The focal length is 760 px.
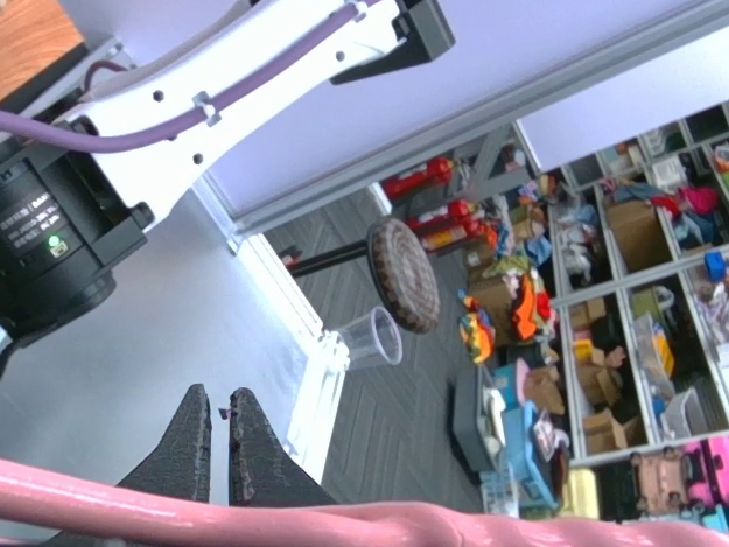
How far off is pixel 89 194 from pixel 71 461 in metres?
0.39

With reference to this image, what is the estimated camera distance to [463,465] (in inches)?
152.94

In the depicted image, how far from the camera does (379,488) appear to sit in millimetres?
2964

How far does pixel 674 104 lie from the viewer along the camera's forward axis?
3792 millimetres

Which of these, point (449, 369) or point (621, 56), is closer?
point (621, 56)

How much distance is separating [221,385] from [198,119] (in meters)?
0.57

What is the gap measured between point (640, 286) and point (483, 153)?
1460 mm

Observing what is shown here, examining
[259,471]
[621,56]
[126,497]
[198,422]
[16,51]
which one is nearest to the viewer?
[126,497]

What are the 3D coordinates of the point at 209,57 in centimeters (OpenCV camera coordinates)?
(-7.2, -9.9, 34.4)

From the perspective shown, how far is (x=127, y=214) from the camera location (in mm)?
329

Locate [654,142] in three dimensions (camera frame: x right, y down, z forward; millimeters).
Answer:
(2069, -945, 6025)

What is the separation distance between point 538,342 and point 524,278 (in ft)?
1.44

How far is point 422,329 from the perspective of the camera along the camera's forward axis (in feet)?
6.82

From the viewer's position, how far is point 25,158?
11.95 inches

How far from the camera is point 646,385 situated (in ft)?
14.72

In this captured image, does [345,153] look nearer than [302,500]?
No

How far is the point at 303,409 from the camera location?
1.02m

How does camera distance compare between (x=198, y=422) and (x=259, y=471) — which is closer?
(x=259, y=471)

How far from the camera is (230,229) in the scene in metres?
1.01

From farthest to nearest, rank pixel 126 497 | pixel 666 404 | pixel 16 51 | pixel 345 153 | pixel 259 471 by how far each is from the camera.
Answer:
1. pixel 666 404
2. pixel 345 153
3. pixel 16 51
4. pixel 259 471
5. pixel 126 497

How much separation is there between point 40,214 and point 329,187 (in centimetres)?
67.5

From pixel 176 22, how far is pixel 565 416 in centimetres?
401.3

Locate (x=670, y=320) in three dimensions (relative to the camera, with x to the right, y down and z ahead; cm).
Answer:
(177.5, 28.6, 487.3)
